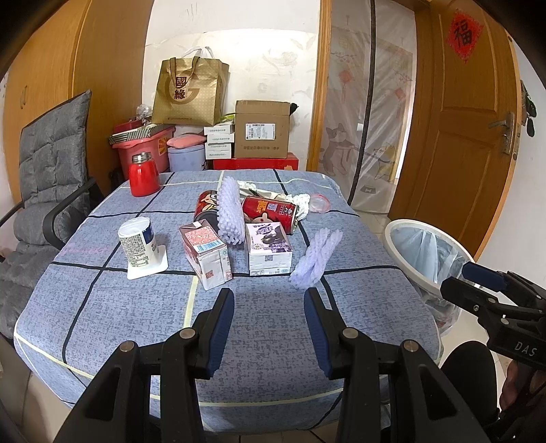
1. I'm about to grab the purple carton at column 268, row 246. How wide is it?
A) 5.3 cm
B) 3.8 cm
A) 5.3 cm
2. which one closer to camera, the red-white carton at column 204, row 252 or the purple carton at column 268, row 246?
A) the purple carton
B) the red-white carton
B) the red-white carton
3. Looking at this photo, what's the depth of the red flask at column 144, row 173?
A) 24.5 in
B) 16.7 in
B) 16.7 in
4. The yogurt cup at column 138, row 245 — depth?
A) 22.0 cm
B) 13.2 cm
A) 22.0 cm
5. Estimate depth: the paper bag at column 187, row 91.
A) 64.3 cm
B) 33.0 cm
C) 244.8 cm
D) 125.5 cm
A) 64.3 cm
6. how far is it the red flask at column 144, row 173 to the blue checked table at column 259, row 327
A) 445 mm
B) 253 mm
A) 445 mm
